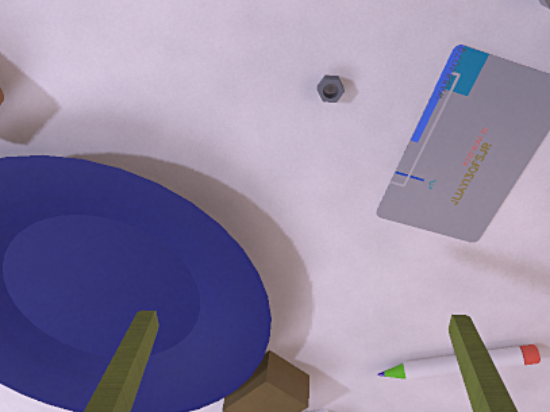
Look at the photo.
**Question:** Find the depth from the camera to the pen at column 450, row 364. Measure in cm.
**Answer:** 27.4 centimeters

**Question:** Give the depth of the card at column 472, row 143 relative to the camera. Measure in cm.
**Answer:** 20.5 centimeters

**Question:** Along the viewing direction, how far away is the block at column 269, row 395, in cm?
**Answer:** 28.0 centimeters

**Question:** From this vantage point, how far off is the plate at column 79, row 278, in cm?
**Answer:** 26.4 centimeters

